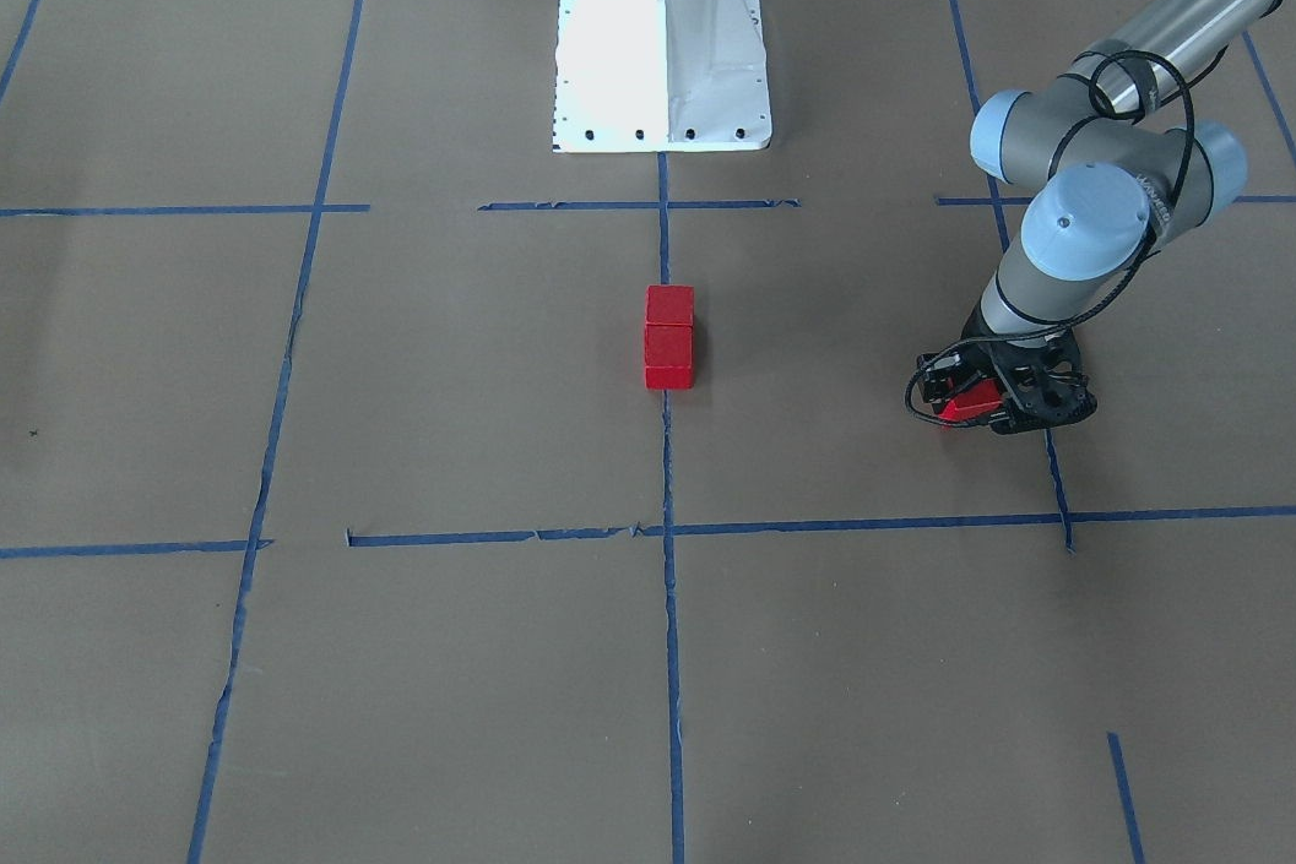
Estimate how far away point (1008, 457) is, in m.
0.885
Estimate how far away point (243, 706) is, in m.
0.752
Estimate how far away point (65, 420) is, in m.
0.854
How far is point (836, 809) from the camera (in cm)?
73.9
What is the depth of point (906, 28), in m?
1.131
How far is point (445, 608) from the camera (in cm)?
79.3
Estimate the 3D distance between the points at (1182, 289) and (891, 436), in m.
0.406
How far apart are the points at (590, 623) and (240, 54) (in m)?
0.856
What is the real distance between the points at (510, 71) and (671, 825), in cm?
89.4
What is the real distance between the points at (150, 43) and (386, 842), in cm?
100.7
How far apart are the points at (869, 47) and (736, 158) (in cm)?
26.9
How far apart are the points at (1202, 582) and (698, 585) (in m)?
0.499
